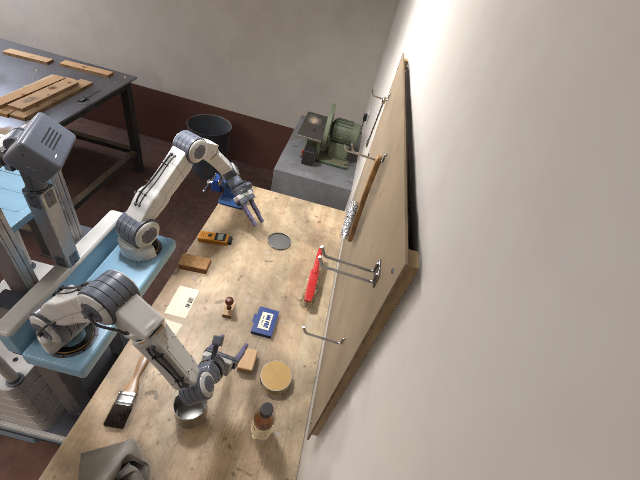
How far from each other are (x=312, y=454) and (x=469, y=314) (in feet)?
2.398

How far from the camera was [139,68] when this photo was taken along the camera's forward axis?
10.099 feet

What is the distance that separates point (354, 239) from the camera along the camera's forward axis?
38.43 inches

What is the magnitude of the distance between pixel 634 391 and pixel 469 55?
0.450m

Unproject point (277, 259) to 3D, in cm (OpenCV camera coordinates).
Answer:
(-18.3, 8.4, 152.8)

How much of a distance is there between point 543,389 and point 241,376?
1.090 meters

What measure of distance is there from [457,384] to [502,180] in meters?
0.161

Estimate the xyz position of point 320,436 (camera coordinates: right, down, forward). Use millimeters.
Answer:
(1, 440, 794)

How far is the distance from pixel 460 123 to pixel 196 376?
0.753 meters

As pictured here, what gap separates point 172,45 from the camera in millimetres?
2903

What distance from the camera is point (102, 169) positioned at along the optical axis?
3028 mm

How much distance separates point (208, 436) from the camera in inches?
39.36

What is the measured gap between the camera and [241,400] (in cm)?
108.7

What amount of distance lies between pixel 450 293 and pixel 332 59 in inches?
112.16

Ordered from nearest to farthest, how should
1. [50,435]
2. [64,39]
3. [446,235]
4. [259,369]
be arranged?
[446,235] < [259,369] < [50,435] < [64,39]

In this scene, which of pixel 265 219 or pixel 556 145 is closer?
pixel 556 145

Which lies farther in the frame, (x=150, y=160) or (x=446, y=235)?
(x=150, y=160)

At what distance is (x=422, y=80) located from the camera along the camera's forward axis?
748 mm

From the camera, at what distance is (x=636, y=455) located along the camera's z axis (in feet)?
0.415

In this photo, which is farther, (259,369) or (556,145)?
(259,369)

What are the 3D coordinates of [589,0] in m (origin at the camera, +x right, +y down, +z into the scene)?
(0.175, -0.156, 0.231)

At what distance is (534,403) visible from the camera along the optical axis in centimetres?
18.2

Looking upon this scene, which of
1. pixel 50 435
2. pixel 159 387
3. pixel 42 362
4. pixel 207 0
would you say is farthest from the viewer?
pixel 207 0
